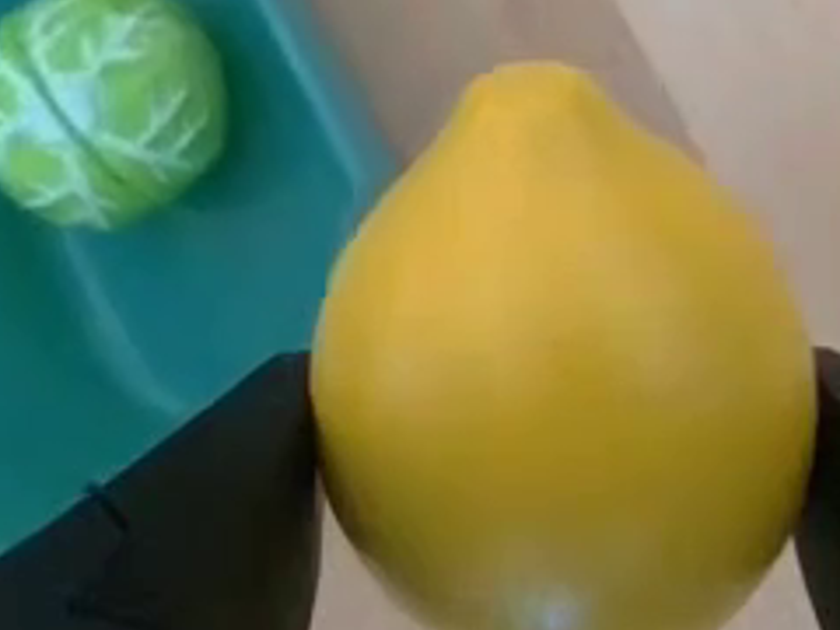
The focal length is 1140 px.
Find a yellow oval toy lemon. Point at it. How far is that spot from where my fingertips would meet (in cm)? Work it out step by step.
Where the fingertips would meet: pixel (553, 397), depth ≈ 10.9 cm
Yellow oval toy lemon: pixel (565, 411), depth ≈ 8.1 cm
Ahead = object depth − fingertip depth = 8.1 − 10.9 = -2.8 cm
Right of the fingertips ≈ -0.2 cm
Down from the fingertips ≈ -0.4 cm
Straight-line distance = √(ahead² + right² + down²) = √((-2.8)² + (-0.2)² + (-0.4)²) = 2.8 cm
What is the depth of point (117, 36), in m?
0.212
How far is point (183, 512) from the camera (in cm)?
7.1
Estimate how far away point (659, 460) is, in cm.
8.1
